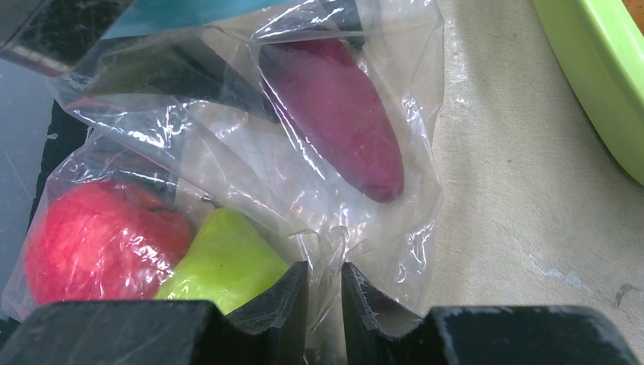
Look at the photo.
Q: Which direction, left or right in the image, do you nudge the red apple seen at x=108, y=241 to move it nearer the green pear seen at x=231, y=266?
A: right
Q: Suppose a fan blew on the red apple seen at x=108, y=241 from the side that faces away from the centre of the picture. Which way would it get pushed, right or left?
A: right
Q: Trimming the image from the top edge downward, which of the red apple seen at x=108, y=241 or the light teal zip strip seen at x=153, y=15 stays visible longer?
A: the red apple
